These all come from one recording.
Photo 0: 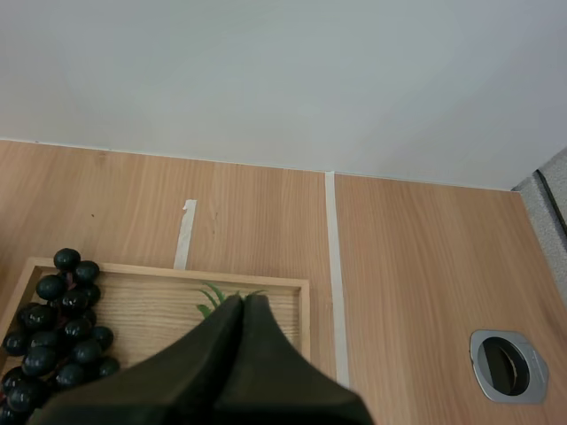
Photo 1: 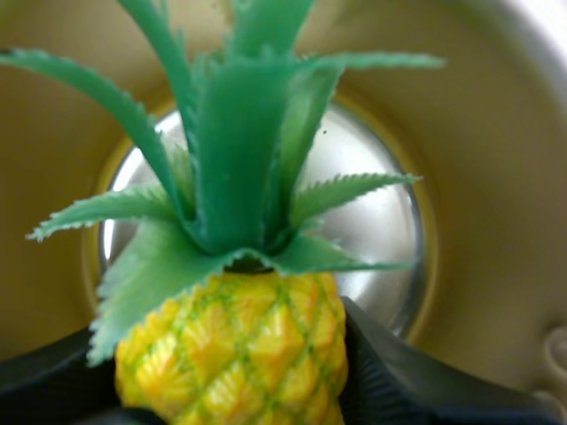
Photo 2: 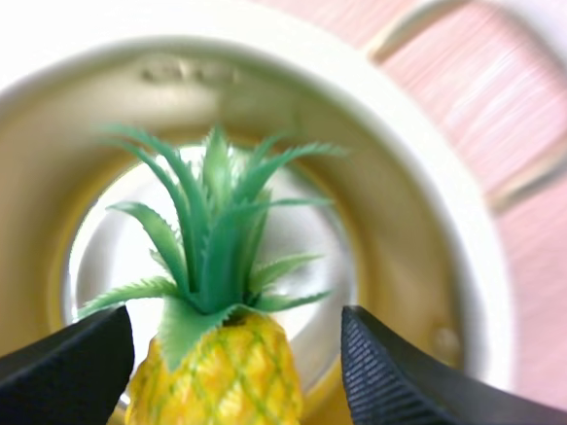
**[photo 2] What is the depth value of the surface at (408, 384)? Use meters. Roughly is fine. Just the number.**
0.07

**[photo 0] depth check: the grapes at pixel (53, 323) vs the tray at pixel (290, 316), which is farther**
tray

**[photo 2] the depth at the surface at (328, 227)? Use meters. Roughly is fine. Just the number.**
0.17

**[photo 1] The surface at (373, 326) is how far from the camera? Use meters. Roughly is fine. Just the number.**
0.09

